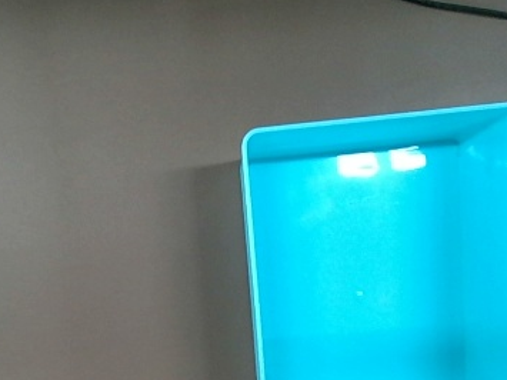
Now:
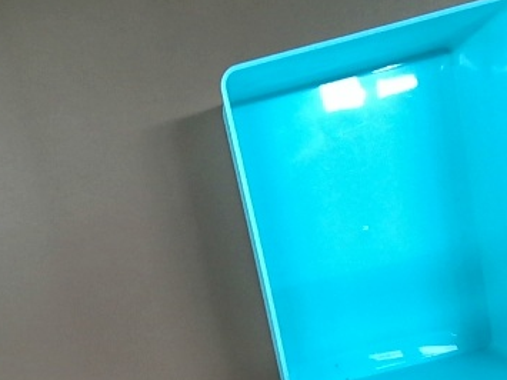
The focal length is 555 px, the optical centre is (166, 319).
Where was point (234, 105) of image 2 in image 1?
[252, 162]
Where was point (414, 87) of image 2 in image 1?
[421, 172]
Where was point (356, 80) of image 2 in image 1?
[370, 155]
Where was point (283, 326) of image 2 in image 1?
[269, 375]
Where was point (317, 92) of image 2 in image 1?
[332, 160]
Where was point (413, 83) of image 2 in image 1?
[421, 167]
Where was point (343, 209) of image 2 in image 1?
[341, 273]
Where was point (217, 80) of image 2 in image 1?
[239, 138]
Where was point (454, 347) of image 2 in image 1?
out of view
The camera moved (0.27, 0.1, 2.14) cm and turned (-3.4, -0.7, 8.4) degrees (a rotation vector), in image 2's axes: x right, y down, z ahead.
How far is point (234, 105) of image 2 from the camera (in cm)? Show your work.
Same point in image 1: (252, 162)
Lens distortion: small
With the camera's turn undone = (252, 162) rotated by (3.4, 0.7, -8.4) degrees = (234, 114)
Disparity in y = 114 - 105 = 9 px, too small to triangulate
Depth ≈ 52.1 cm
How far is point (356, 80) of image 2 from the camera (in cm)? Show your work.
Same point in image 1: (370, 155)
Lens distortion: small
With the camera's turn undone = (370, 155) rotated by (3.4, 0.7, -8.4) degrees = (353, 88)
Disparity in y = 88 - 80 = 8 px, too small to triangulate
Depth ≈ 52.0 cm
